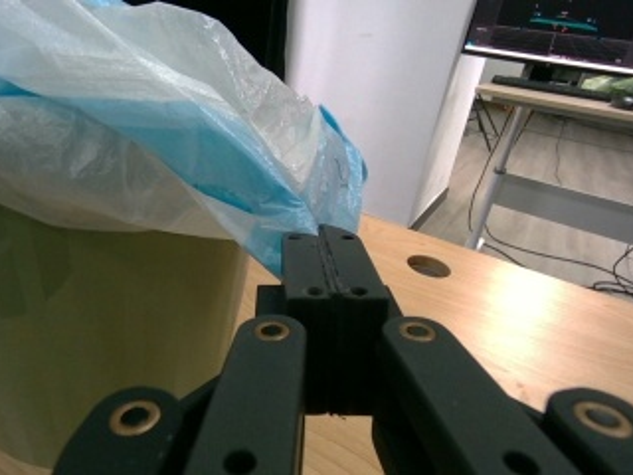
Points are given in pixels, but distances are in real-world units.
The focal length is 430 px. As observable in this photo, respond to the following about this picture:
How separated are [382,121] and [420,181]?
303 mm

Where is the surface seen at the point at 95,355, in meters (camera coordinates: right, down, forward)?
(-0.098, 0.052, 0.183)

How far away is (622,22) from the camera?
150.6 cm

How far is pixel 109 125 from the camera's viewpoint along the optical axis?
10.9 cm

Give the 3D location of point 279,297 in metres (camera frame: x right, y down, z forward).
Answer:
(-0.008, 0.012, 0.089)

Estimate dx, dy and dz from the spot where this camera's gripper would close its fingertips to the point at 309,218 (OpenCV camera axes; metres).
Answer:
(-0.001, -0.012, 0.011)

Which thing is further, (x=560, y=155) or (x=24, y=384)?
(x=560, y=155)

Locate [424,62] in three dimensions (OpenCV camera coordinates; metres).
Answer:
(0.414, -0.680, 1.704)

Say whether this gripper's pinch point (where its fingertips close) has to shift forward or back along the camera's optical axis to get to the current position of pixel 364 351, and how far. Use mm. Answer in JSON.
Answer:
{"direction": "back", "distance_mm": 32}

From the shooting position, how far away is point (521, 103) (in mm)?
1379

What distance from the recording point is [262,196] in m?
0.118

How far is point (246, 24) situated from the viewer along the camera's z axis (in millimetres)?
1476

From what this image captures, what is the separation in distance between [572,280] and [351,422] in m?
1.914

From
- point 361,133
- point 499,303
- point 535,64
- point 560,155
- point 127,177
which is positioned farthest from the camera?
point 560,155

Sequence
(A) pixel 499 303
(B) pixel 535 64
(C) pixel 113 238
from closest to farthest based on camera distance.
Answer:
(C) pixel 113 238
(A) pixel 499 303
(B) pixel 535 64

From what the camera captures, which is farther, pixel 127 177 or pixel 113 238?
pixel 113 238

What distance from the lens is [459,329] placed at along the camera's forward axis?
0.406 metres

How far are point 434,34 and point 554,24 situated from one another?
398 millimetres

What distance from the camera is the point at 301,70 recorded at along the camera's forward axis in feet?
6.167

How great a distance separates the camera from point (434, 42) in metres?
1.665

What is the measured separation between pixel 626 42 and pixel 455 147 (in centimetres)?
89.6

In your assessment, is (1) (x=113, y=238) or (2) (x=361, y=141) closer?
(1) (x=113, y=238)

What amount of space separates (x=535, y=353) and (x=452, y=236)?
177.9cm

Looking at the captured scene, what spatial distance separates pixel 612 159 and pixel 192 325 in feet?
15.679

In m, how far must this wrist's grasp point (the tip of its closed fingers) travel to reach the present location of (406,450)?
0.055

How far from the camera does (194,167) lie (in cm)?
11.1

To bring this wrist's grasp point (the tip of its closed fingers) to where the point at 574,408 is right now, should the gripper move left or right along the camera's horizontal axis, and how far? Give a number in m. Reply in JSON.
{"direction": "right", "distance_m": 0.033}
